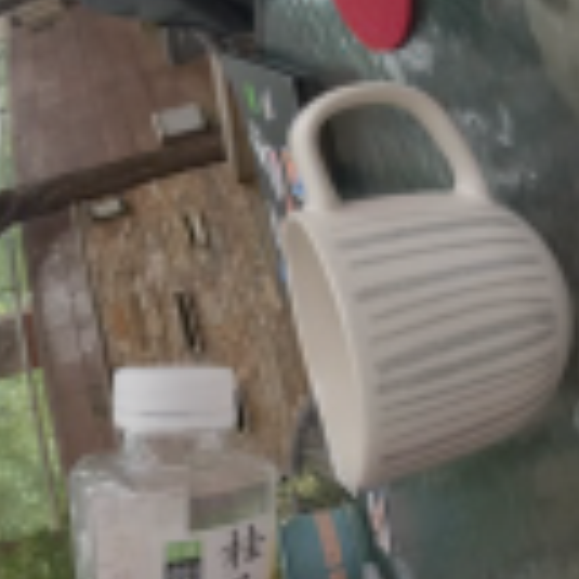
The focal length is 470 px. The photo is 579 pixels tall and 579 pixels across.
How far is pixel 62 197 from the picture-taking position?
3673mm

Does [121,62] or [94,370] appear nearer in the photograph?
[94,370]

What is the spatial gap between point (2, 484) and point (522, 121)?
4.099 metres

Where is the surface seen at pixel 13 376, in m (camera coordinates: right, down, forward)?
(-2.251, 0.640, 3.369)

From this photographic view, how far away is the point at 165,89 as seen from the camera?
13.722 feet

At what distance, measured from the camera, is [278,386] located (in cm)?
335.9

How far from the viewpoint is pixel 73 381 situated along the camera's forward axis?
11.024ft

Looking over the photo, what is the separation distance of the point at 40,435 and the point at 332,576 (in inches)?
139.15

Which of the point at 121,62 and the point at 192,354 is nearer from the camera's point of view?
the point at 192,354

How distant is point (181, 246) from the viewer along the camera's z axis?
3655mm

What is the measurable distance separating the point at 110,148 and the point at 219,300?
1.765m

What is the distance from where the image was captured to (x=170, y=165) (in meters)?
3.807

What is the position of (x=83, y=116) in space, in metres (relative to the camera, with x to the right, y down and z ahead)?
(-1.816, -1.774, 4.051)

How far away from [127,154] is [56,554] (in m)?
3.276

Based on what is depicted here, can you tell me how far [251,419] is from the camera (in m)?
3.274

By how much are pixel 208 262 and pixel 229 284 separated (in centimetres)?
24.5

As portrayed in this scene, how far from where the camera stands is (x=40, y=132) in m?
3.987

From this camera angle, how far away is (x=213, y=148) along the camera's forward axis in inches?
152.18

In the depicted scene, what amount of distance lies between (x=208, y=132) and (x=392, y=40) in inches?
159.23

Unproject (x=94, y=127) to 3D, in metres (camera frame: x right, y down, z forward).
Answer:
(-1.687, -1.616, 4.011)
